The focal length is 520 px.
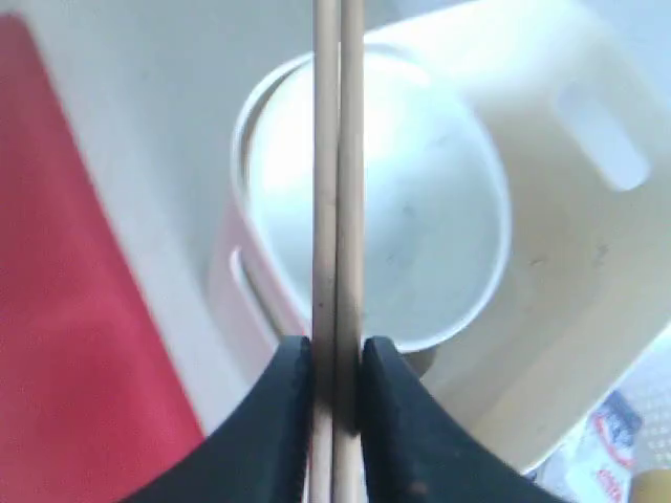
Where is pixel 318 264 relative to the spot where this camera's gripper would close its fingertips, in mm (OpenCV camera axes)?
(-5, -27, -17)

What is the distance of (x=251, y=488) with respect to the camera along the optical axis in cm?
6.3

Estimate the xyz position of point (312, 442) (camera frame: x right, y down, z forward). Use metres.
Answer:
(-0.004, 0.043, 0.106)

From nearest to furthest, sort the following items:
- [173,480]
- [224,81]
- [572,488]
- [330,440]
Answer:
[173,480]
[330,440]
[572,488]
[224,81]

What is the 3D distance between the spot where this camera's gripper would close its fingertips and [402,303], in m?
0.121

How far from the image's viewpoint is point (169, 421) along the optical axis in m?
0.273

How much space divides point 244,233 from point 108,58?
0.233m

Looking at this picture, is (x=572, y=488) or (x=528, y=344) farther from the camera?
(x=528, y=344)

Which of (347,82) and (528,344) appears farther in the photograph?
(528,344)

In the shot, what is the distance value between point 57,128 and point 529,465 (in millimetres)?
307

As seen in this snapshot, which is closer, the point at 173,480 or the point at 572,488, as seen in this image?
the point at 173,480

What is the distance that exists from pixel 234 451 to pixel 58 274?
0.827 feet

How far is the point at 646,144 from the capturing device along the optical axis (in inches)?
11.89

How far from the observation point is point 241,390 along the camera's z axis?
295mm

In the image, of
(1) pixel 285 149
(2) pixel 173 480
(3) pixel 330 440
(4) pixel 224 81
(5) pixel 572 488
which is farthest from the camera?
(4) pixel 224 81

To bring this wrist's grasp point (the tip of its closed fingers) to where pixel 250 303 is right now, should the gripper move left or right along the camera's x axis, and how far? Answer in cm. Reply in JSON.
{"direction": "left", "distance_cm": 3.6}

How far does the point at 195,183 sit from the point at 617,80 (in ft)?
0.859

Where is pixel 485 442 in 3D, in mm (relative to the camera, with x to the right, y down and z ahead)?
(65, 90, 222)

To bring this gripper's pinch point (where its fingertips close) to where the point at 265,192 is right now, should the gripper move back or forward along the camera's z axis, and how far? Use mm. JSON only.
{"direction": "forward", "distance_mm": 87}

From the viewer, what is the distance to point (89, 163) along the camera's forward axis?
1.038 feet

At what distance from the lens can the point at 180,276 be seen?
30.9cm

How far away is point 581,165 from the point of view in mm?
338

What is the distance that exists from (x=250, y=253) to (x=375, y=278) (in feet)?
0.273

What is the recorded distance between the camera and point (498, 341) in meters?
0.354

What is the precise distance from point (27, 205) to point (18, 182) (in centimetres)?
1.5

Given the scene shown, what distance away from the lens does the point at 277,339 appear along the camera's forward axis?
208mm

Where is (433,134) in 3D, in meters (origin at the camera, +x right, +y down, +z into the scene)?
(0.050, -0.049, 0.261)
